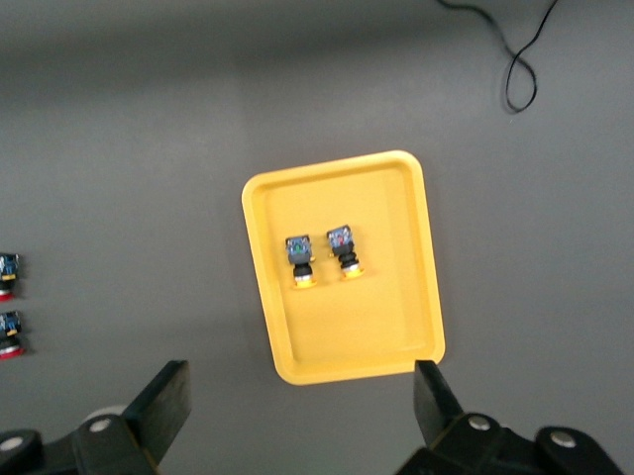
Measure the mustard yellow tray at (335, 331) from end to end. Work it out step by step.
Physical size ~ 33.4 cm
Endpoints: (327, 163), (364, 376)
Size in the image = sqrt((364 - 327)**2 + (376 - 163)**2) = 216 px
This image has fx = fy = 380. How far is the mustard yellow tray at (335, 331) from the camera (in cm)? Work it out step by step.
Distance = focal length * physical size / size in the image = 380 * 33.4 / 216 = 58.8 cm
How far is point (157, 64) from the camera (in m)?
0.579
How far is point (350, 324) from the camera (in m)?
0.612
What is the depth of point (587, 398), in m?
0.596
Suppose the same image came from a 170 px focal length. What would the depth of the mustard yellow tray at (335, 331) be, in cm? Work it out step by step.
Distance = focal length * physical size / size in the image = 170 * 33.4 / 216 = 26.3 cm
